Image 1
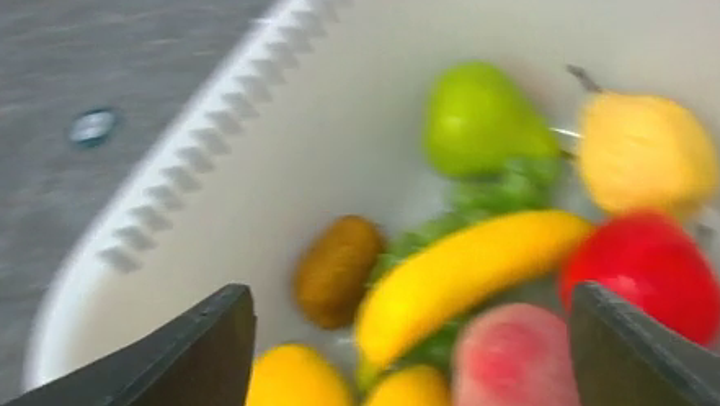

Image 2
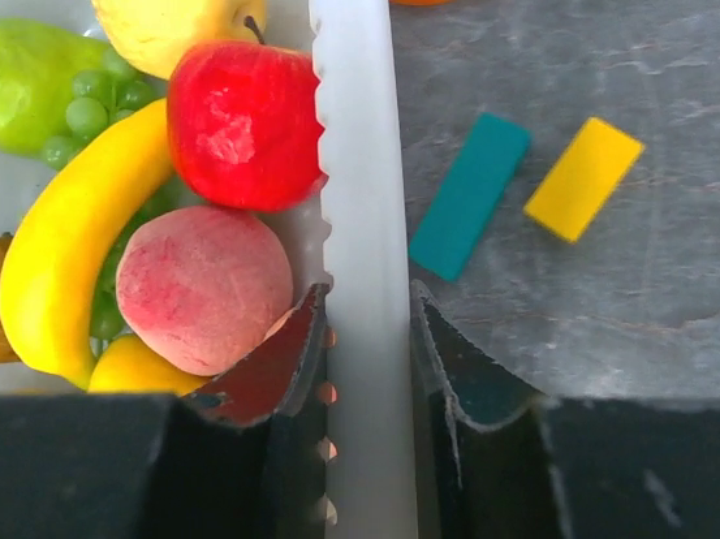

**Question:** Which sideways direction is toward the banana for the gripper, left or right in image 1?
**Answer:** right

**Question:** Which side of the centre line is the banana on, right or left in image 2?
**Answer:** left

